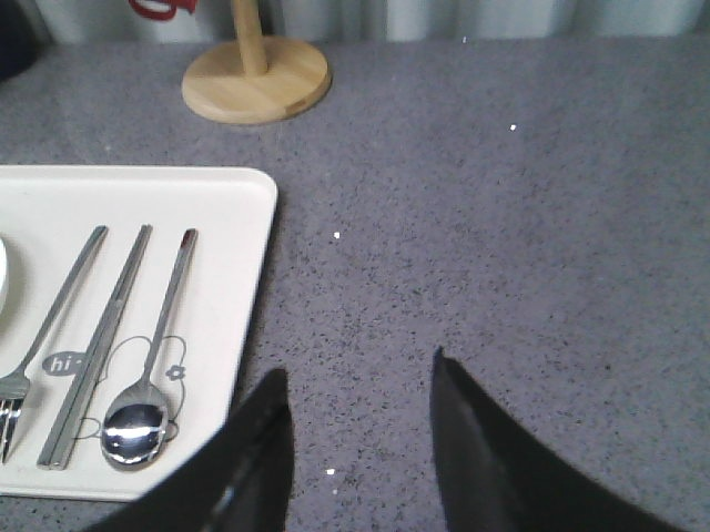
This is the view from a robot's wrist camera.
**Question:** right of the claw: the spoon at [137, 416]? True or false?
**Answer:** false

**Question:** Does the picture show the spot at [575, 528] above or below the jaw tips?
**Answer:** below

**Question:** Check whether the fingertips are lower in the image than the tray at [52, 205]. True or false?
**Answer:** true

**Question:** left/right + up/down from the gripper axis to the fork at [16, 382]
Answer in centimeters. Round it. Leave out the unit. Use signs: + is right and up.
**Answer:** -20, -11

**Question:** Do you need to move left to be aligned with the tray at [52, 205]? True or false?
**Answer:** true

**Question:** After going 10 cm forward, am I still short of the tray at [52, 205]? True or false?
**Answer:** true

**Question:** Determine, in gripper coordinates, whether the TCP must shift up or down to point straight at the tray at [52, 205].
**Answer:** down

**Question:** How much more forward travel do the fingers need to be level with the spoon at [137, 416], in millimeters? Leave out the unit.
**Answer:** 161

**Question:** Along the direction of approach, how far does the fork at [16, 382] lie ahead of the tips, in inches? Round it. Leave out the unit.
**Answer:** 7

